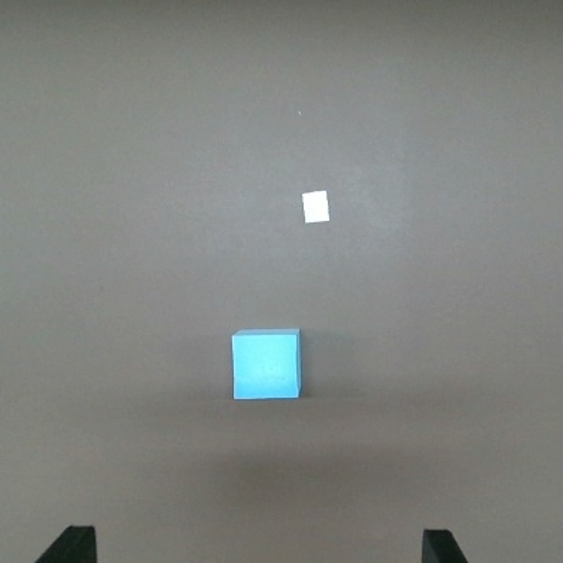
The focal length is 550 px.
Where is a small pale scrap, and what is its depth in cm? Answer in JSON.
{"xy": [317, 205], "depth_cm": 55.4}
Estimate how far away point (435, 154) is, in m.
0.55
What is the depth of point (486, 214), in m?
0.55
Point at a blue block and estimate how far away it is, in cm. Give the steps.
Location: (267, 365)
Opposite edges: (265, 329), (267, 399)
Size in pixels = √((267 - 265)² + (399 - 329)²) = 70 px
Physical size ≈ 6.5 cm
Depth = focal length · physical size / size in pixels = 550 · 6.5 / 70 = 51.1 cm
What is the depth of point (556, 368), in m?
0.56
